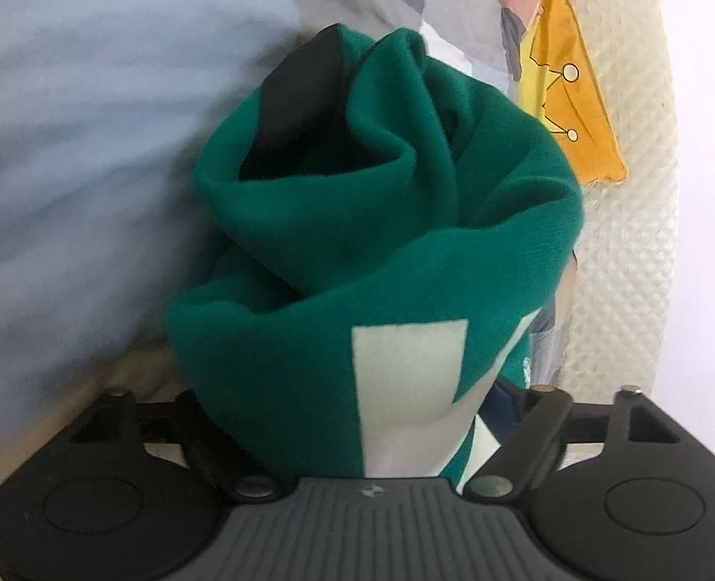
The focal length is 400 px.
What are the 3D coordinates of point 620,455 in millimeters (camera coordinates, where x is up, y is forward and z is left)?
(-33, 60, -50)

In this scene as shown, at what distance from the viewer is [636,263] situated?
95.0 centimetres

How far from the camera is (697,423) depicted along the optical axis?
1.018 m

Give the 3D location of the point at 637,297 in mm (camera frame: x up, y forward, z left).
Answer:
(-29, 978, -827)

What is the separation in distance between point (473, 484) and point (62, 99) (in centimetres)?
11.8

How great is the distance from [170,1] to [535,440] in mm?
147

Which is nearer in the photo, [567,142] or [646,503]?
[646,503]

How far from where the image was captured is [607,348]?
1061 millimetres

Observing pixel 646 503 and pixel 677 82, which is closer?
pixel 646 503

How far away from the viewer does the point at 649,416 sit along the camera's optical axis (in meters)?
0.074

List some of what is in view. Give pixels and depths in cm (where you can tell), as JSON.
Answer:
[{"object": "cream quilted panel", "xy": [627, 206], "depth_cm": 90.6}, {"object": "green garment", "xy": [376, 238]}, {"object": "orange cloth", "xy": [568, 100], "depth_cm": 74.3}]

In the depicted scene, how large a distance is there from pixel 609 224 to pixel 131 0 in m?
1.162

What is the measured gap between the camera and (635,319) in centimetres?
99.9

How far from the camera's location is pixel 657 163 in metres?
0.827

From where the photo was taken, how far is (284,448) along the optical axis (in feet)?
0.246

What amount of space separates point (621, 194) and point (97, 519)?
1.182 meters

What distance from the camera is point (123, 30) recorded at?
0.243 ft

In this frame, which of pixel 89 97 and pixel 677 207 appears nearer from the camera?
pixel 89 97
